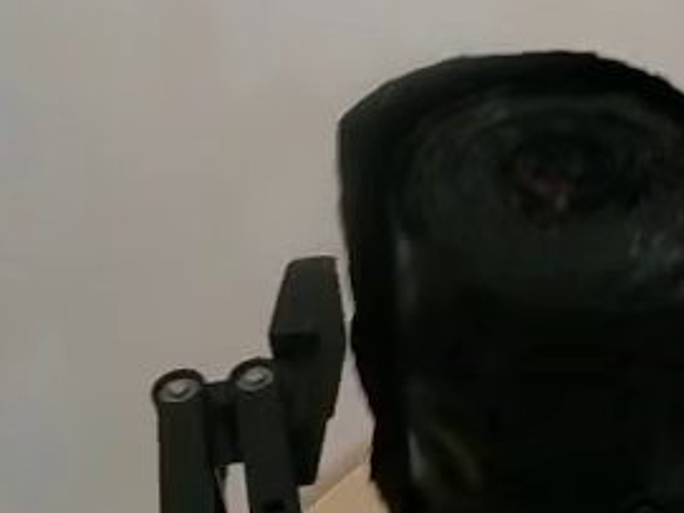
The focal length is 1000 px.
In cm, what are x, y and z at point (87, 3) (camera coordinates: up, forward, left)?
(5.6, 22.9, 5.5)

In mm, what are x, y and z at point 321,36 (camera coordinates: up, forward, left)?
(63, 289, 6)

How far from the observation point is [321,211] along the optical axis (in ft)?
1.08

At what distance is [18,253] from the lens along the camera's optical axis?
24.9cm

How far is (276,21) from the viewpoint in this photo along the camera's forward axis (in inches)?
10.74

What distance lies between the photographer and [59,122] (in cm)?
24.0

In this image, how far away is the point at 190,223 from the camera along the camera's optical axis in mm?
288

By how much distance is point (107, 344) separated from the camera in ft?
0.95

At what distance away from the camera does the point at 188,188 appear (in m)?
0.28

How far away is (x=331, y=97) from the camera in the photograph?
30.6 cm

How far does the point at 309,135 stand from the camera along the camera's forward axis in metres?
0.31
